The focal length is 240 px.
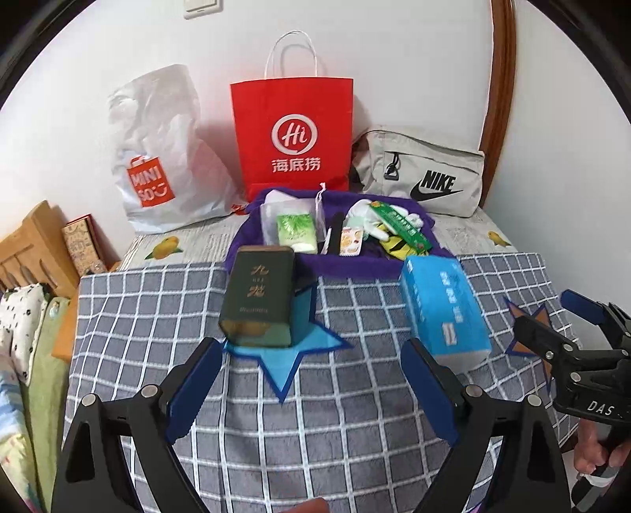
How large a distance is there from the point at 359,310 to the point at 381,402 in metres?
0.129

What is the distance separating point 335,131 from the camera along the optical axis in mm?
407

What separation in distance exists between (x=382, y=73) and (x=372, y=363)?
615 mm

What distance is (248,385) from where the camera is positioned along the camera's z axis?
0.815ft

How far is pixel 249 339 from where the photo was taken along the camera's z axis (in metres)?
0.269

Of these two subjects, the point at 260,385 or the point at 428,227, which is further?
the point at 428,227

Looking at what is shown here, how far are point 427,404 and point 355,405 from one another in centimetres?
17.8

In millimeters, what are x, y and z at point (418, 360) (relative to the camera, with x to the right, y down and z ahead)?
(46, 37, 92)

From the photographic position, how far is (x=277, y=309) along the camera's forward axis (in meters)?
0.252

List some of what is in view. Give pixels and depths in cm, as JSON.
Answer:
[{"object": "green tissue packet", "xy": [296, 233], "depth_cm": 37.2}]

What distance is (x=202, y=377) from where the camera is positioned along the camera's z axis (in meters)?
0.087

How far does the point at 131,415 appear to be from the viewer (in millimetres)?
51

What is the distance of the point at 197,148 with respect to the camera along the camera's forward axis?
356mm

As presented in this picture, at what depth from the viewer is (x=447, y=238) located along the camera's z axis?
0.444m

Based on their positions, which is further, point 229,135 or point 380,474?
point 229,135

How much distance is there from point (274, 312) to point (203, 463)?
18.8cm

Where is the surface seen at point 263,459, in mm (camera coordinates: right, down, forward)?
(-48, 185, 188)

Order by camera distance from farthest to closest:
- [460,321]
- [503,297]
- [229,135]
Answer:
1. [229,135]
2. [503,297]
3. [460,321]
